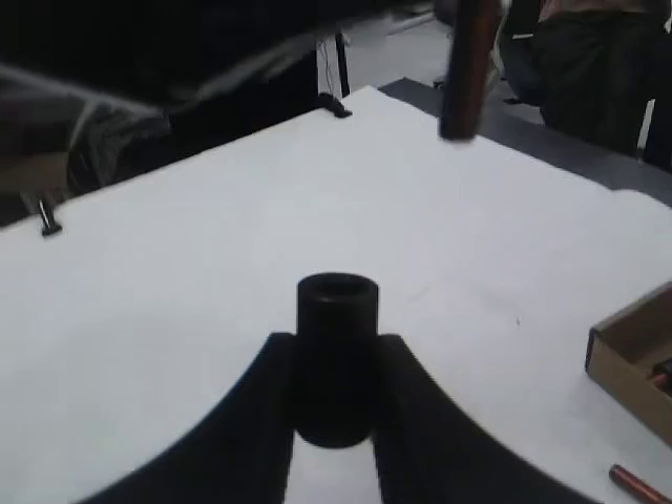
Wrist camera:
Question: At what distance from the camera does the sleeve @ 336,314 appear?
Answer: Approx. 10.7 centimetres

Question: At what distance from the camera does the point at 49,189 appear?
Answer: Approx. 174.7 centimetres

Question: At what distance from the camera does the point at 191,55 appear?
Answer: Approx. 10.1 centimetres

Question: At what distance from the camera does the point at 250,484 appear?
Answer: Approx. 6.3 centimetres

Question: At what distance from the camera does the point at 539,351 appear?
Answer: Approx. 36.6 centimetres

